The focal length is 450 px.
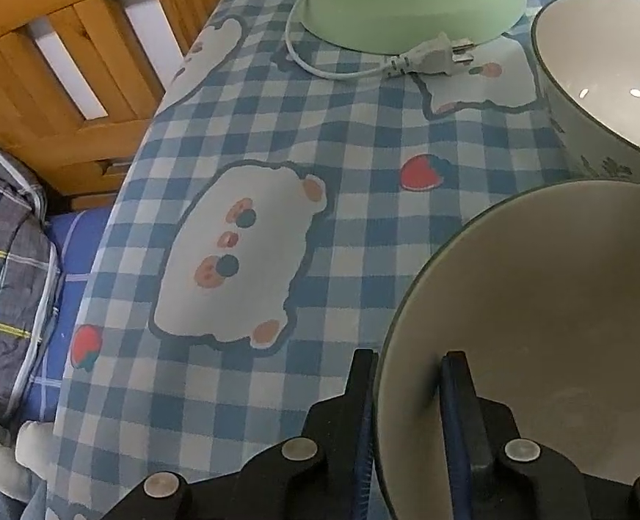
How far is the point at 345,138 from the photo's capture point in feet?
0.754

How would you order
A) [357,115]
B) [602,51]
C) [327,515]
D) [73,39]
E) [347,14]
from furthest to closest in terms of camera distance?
[73,39] > [347,14] > [357,115] > [602,51] > [327,515]

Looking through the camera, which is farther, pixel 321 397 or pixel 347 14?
pixel 347 14

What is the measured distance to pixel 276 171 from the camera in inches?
8.95

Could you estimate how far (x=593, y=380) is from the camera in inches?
4.99

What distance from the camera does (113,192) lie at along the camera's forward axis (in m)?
0.715

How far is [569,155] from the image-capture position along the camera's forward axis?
16.4 centimetres

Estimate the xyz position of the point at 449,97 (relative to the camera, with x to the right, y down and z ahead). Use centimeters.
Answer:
(7.0, -9.1, 23.2)

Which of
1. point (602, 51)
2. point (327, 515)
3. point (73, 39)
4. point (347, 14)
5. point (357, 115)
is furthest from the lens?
point (73, 39)

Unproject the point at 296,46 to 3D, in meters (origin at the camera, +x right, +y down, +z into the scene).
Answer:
(-0.020, -0.141, 0.278)

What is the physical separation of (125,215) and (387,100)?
0.522 ft

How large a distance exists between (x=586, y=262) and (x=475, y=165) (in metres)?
0.101

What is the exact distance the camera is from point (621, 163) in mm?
130

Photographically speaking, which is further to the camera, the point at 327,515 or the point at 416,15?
the point at 416,15

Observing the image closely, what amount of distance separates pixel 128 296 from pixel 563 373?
0.635 ft

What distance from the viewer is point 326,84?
254 millimetres

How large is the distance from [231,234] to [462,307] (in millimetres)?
128

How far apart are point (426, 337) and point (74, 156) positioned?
0.708 metres

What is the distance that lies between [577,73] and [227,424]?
217mm

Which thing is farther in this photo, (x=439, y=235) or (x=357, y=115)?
(x=357, y=115)

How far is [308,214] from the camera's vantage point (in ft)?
0.695

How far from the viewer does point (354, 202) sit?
0.690 feet

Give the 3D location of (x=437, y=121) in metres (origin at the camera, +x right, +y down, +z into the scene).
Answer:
(0.060, -0.074, 0.225)
